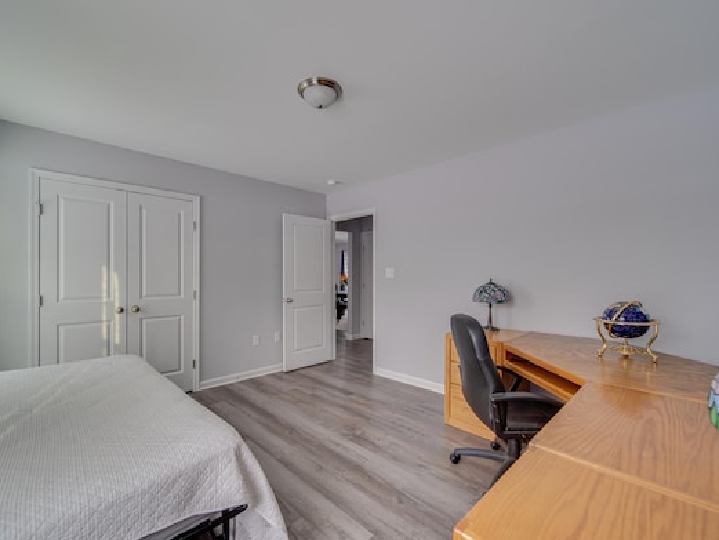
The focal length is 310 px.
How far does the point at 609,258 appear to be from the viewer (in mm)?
2366

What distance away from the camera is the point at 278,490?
168 cm

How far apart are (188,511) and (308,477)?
3.00 feet

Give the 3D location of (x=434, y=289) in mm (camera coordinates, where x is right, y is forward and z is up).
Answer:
(745, 3286, -207)

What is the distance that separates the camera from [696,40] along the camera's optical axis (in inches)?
65.4

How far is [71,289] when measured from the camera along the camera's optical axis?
2.37 metres

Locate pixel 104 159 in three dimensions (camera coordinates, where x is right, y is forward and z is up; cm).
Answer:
(-226, 257, 97)

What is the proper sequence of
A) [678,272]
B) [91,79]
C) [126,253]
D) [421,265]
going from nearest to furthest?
1. [91,79]
2. [678,272]
3. [126,253]
4. [421,265]

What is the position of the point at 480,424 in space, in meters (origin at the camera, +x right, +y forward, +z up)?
(0.88, 2.36, -1.15)

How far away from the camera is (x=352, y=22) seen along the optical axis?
1417mm

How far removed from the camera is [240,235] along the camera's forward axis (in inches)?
137

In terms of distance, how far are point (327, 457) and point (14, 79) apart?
2985 mm

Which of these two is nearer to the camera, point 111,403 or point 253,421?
point 111,403

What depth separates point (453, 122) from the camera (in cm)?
238

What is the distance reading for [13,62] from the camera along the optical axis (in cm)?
155

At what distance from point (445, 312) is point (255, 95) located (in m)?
2.49

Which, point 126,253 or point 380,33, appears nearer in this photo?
point 380,33

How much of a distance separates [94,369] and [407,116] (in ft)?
8.95

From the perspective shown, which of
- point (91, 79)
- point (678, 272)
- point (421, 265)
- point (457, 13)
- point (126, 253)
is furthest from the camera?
point (421, 265)

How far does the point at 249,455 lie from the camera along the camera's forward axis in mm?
1227

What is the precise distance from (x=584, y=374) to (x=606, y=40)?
1.59m

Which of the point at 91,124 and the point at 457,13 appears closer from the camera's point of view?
the point at 457,13

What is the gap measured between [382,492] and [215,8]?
250cm
